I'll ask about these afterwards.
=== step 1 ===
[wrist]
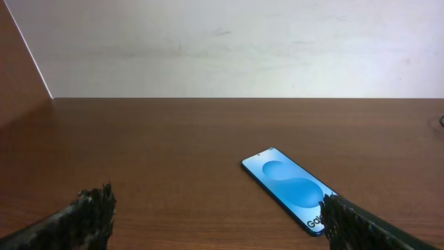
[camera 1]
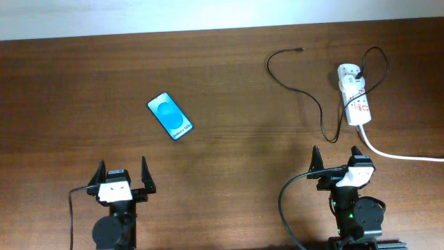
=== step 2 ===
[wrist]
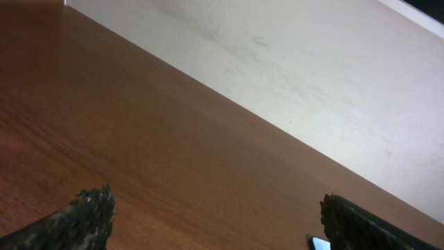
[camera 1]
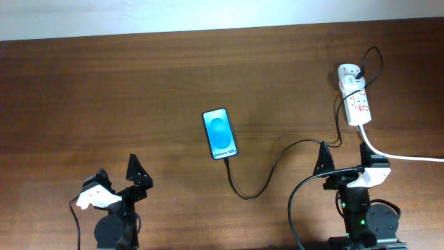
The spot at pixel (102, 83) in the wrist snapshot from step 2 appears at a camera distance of 42 cm.
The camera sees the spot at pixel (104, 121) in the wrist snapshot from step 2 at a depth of 35 cm.
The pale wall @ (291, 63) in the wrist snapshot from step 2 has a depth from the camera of 56 cm.
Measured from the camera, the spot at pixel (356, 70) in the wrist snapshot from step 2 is 53 cm away.
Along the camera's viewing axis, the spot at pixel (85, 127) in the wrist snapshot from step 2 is 32 cm out.
